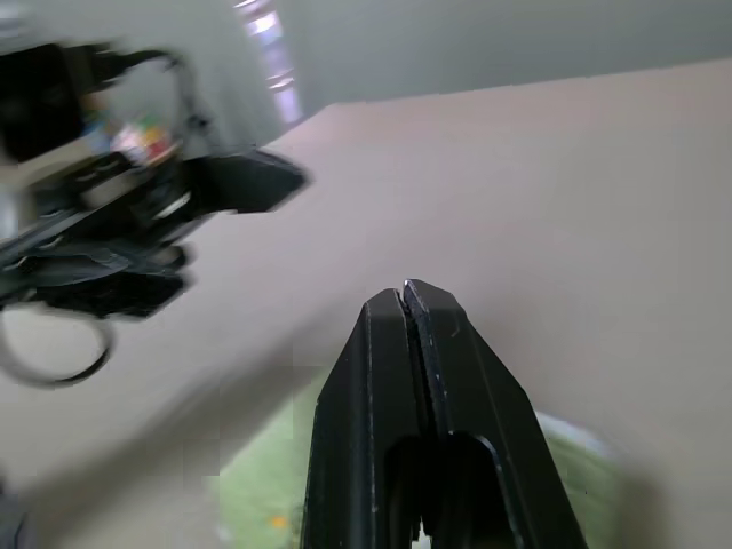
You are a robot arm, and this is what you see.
I wonder if the surface at [64, 50] is further away from the camera than the surface at [175, 386]. Return JSON. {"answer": false}
I wonder if the surface at [32, 190] is further away from the camera than the surface at [26, 482]. Return JSON. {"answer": false}
I wonder if the surface at [273, 160] is further away from the camera than the surface at [157, 413]. Return JSON. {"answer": false}
From this vantage point, how far off is the surface at [558, 436] in metres? Return JSON. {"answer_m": 0.206}
Report the point-to-point distance between the surface at [273, 160] and the surface at [64, 50]. (Unit: metres) Return JSON. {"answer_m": 0.093}
need distance the surface at [558, 436] to the surface at [175, 386]
(Unit: metres) Return JSON. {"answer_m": 0.263}
